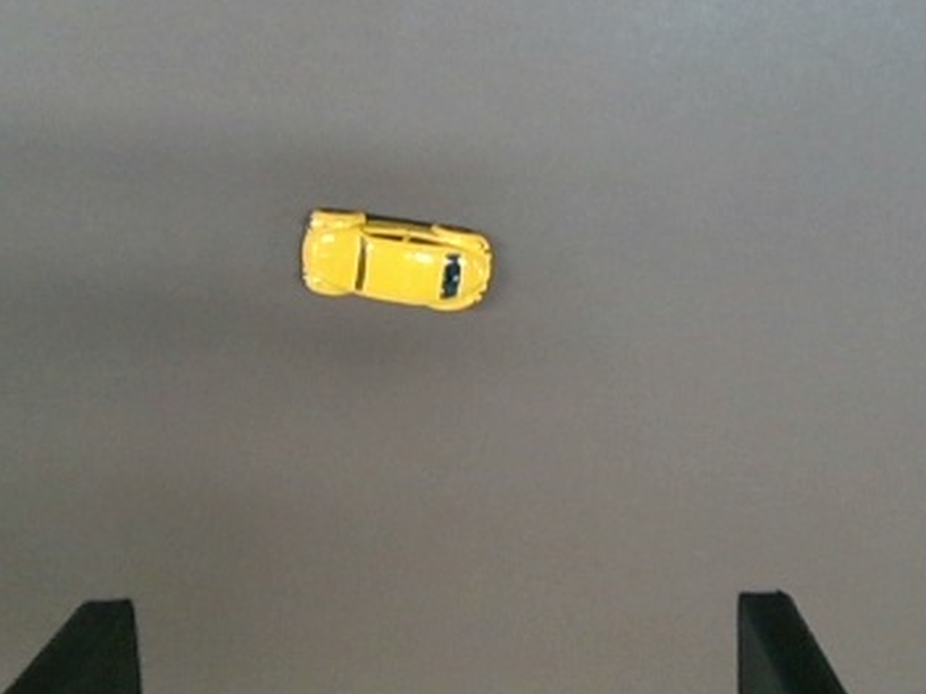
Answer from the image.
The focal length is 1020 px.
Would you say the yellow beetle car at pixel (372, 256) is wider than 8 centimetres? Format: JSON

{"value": false}

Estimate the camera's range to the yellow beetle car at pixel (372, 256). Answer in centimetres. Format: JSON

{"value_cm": 54.7}

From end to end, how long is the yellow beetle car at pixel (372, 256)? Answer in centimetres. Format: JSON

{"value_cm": 10.3}

